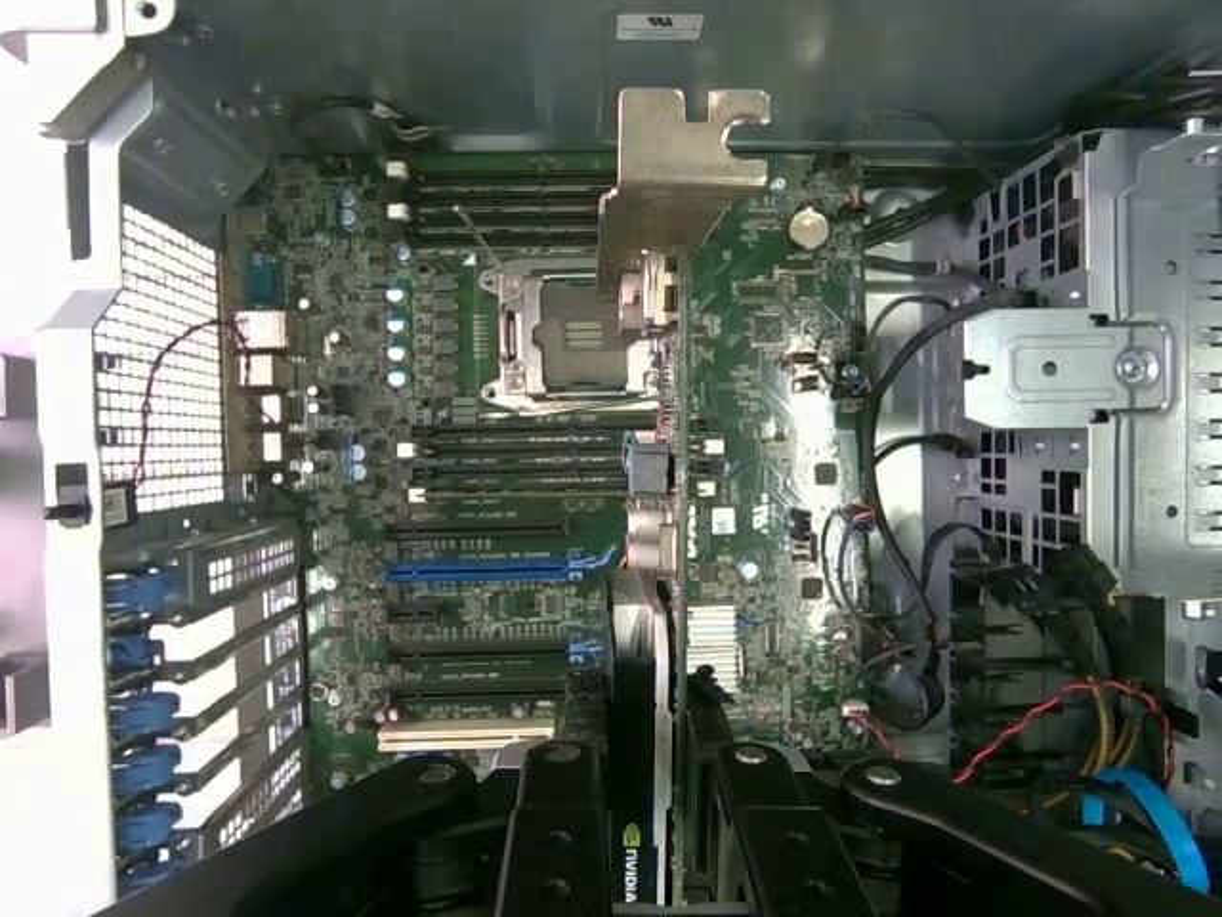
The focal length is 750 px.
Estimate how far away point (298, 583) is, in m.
0.370
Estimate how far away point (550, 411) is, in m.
0.373
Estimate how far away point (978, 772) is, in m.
0.311
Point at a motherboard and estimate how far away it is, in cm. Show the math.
Location: (472, 402)
Opposite edges: (283, 472), (856, 455)
Span in pixels = √((856 − 283)² + (472 − 455)²) = 573 px
Actual span ≈ 28.6 cm
Depth = focal length × actual span / span in pixels = 750 × 28.6 / 573 = 37.4 cm
